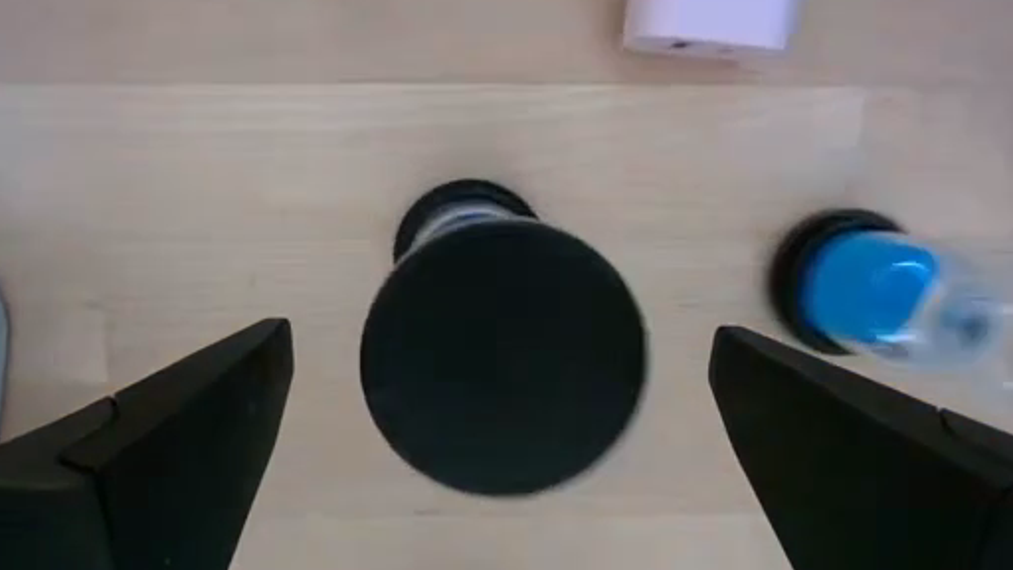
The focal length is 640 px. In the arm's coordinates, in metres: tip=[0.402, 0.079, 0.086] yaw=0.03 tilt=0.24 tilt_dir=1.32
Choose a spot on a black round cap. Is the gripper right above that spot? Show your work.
Black round cap: at (501, 369)
Spot straight below the gripper: (498, 349)
Offset right in the image ≈ -0.001 m
Offset up in the image ≈ 0.000 m
Image right, in the arm's axes = (cos(yaw), sin(yaw)) = (cos(0.03), sin(0.03)) = (1.000, 0.030)
Image up, in the arm's axes = (-sin(yaw), cos(yaw)) = (-0.030, 1.000)
Move = offset right × image right + offset up × image up = -0.001 × (1.000, 0.030) + 0.000 × (-0.030, 1.000) = (-0.001, 0.000) m
Goal = tip + move = (0.402, 0.079) + (-0.001, 0.000) = (0.401, 0.079) m
Length of the move = √((-0.001)² + 0.000²) = 0.001 m
Lined up (within 0.02 m)? 0.001 < 0.02, so yes
